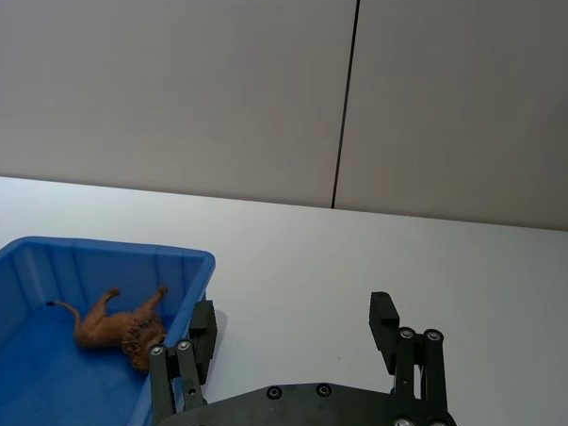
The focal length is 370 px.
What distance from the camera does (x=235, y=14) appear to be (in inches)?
18.50

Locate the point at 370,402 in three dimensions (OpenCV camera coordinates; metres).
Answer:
(0.026, 0.056, 0.109)

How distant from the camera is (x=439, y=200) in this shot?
54.8 cm

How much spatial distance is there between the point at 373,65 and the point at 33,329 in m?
0.471

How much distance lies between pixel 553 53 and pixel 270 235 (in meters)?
0.408

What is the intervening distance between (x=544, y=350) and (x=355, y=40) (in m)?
0.398

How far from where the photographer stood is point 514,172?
511mm

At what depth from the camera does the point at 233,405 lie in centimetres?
10.9

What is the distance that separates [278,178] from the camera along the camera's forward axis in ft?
1.859

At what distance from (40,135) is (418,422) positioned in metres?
0.660

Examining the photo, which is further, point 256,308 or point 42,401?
point 256,308

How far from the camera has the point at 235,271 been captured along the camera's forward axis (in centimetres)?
42.3

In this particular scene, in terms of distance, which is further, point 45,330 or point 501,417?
point 45,330

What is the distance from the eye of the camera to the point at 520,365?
0.326 m

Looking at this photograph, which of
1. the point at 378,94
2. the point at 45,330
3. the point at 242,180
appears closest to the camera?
the point at 45,330

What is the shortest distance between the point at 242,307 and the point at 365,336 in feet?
0.404

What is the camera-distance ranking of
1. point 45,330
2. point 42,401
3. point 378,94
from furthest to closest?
1. point 378,94
2. point 45,330
3. point 42,401

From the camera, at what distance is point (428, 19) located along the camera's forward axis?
1.457 feet

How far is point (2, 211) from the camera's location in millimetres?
505

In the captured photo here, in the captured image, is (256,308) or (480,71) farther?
(480,71)

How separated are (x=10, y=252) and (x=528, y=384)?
450 millimetres

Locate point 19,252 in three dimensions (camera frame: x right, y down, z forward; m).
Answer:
(-0.229, 0.034, 0.317)

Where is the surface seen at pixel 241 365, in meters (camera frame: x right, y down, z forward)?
(-0.036, 0.129, 0.313)
